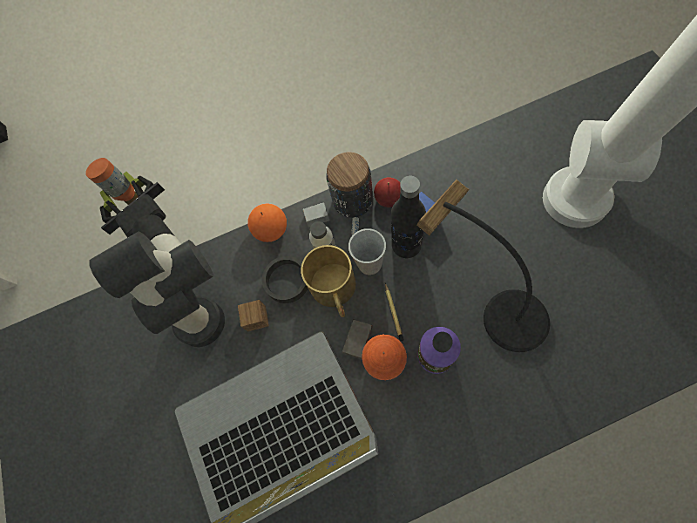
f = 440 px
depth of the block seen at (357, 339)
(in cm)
Approximately 80.7 cm

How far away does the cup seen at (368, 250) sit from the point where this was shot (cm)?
Approximately 87.4 cm

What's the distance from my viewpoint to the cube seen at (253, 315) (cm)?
Approximately 81.9 cm

